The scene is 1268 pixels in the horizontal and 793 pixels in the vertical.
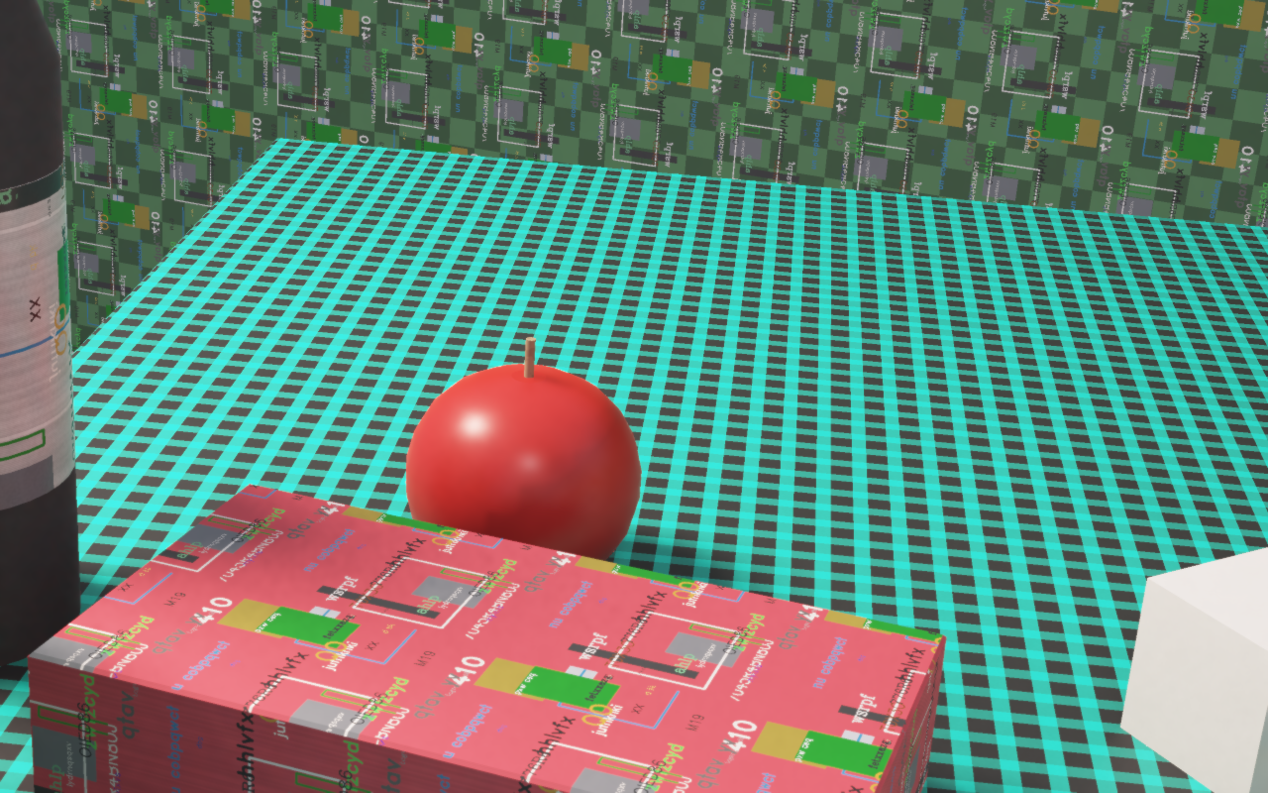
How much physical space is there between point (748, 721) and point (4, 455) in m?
0.181

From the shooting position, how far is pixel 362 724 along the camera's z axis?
0.404 metres

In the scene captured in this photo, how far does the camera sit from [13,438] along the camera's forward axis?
469 mm

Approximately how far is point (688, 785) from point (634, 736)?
0.019 meters

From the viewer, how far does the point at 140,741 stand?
1.372ft

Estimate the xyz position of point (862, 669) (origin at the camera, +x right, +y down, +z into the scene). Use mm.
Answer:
(48, 57, 437)

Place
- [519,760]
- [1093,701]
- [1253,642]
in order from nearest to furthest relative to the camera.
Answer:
[519,760], [1253,642], [1093,701]

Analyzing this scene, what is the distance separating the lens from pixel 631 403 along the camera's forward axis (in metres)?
0.660

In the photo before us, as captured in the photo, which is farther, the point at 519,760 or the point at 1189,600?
the point at 1189,600

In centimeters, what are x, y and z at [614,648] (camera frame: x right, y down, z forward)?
(-0.4, 5.3, 43.8)

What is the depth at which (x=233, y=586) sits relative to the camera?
0.452m

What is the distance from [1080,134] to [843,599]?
80.44 inches

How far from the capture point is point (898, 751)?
16.15 inches

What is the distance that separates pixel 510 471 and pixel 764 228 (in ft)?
1.158

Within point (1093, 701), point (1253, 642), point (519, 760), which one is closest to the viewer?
point (519, 760)

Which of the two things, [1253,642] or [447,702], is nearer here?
[447,702]

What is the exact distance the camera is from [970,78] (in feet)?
8.265

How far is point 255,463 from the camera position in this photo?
23.61 inches

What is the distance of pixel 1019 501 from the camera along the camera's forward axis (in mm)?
611

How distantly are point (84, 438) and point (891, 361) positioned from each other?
10.62 inches

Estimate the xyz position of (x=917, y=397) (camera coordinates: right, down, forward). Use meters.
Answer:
(0.093, 0.000, 0.681)

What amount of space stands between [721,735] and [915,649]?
58mm

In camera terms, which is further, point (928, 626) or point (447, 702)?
point (928, 626)
